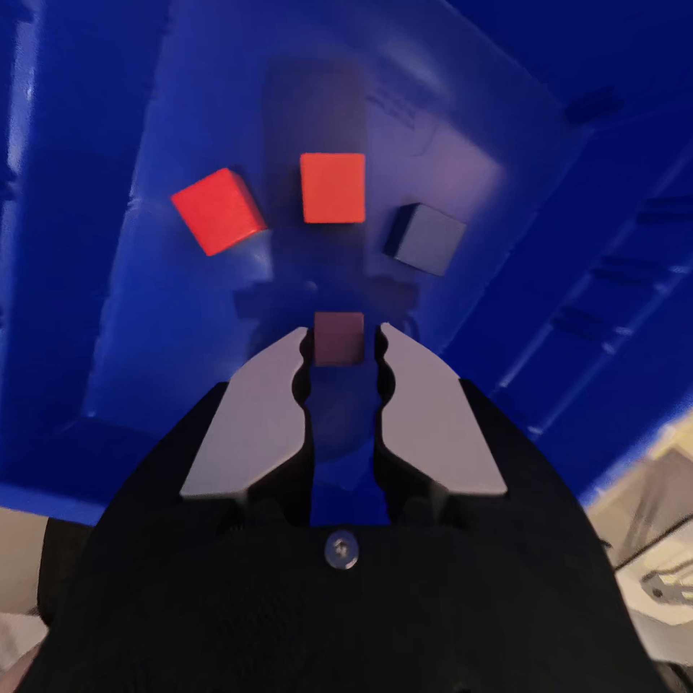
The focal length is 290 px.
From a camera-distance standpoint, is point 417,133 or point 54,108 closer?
point 54,108

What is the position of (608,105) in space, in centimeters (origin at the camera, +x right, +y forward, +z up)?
(11.4, 12.6, 10.5)

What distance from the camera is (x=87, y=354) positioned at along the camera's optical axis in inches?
6.14

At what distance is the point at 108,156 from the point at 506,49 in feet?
0.561

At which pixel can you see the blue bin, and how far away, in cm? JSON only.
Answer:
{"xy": [112, 337], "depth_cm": 15.9}

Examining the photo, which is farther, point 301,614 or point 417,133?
point 417,133

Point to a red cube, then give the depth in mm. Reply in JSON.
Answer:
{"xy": [217, 210], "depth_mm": 117}

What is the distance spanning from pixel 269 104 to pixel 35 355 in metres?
0.147

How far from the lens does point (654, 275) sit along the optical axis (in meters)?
0.099

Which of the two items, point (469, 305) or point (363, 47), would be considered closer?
point (363, 47)

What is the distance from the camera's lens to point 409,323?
17.4 centimetres

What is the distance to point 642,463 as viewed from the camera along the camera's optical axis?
0.294 m

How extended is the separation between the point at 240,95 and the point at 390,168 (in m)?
0.071

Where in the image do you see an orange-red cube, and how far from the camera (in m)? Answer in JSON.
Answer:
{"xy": [332, 187], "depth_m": 0.118}

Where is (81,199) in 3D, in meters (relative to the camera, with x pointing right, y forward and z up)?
(-0.102, 0.111, 0.056)

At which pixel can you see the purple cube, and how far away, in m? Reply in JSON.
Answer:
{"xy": [338, 337], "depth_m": 0.134}

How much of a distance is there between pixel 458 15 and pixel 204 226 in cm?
13.6

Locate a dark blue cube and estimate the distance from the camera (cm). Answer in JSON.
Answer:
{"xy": [425, 240], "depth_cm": 13.0}

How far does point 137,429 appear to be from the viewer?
18.4cm

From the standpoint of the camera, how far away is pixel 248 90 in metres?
0.123

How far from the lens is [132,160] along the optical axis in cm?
12.6

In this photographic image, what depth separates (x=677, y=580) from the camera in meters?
0.367
